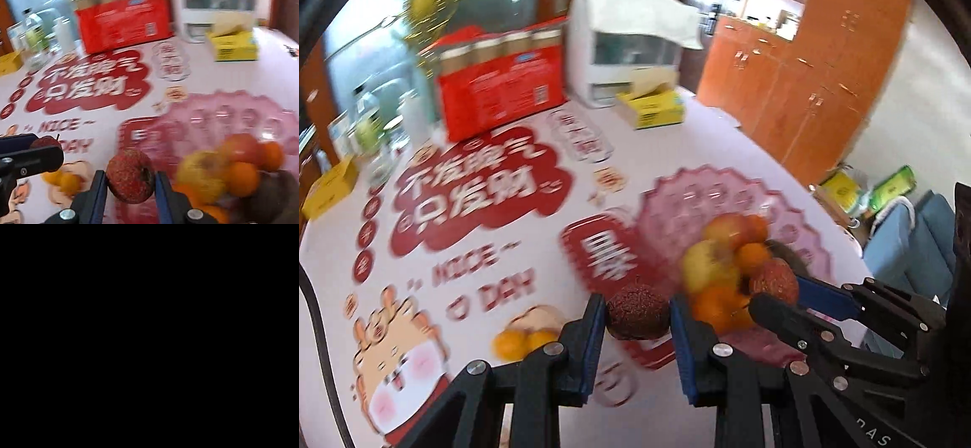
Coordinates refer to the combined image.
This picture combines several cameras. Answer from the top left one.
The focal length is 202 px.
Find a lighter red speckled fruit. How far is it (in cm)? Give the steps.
Position in the image: (129, 177)
Endpoints: (125, 149), (136, 204)
Apparent size = √((136 - 125)² + (204 - 149)²) = 56 px
True size ≈ 3.4 cm
Distance = focal length · true size / apparent size = 202 · 3.4 / 56 = 12.3 cm
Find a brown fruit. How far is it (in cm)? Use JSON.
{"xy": [276, 198], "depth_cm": 17.5}
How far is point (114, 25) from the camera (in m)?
0.547
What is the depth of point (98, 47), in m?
0.589
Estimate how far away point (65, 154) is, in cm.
34.7
